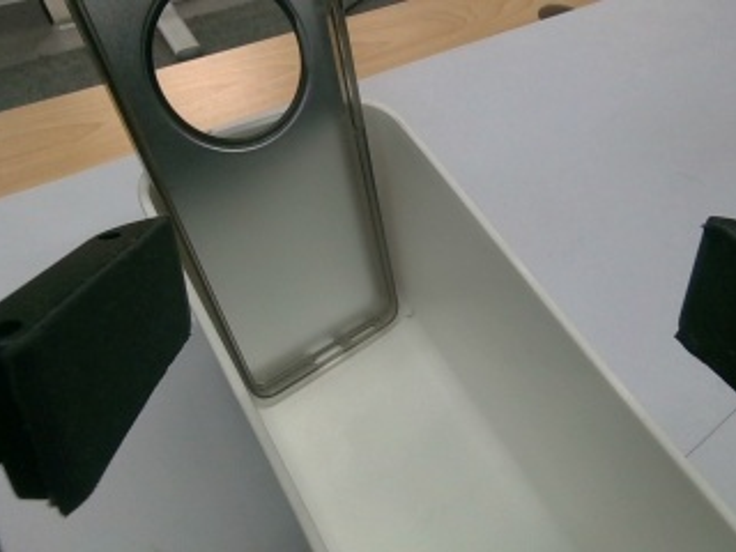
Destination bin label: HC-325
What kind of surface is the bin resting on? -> It is resting on a smooth, pale grey-white surface.
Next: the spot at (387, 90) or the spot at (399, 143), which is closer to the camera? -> the spot at (399, 143)
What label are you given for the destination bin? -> The destination bin's label is HC-325.
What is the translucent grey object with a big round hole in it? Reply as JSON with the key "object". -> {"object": "phone case"}
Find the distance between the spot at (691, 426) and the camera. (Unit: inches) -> about 9.0 inches
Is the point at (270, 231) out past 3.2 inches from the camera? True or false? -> true
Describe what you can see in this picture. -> A translucent grey phone case with a large round cutout stands in a white rectangular bin, with black gripper fingers on either side of the view.
